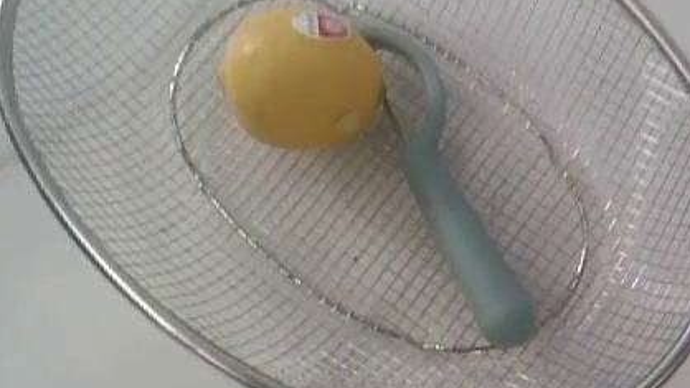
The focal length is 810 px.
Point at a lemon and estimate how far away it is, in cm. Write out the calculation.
Location: (302, 81)
Opposite edges: (220, 76), (382, 76)
Apparent size = 382 − 220 = 162 px
Real size ≈ 6.3 cm
Depth = focal length × real size / apparent size = 810 × 6.3 / 162 = 31.5 cm
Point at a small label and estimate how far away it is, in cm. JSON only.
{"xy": [317, 23], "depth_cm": 30.9}
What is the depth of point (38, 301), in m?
0.36
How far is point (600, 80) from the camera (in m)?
0.36
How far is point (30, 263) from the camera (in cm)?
36.9
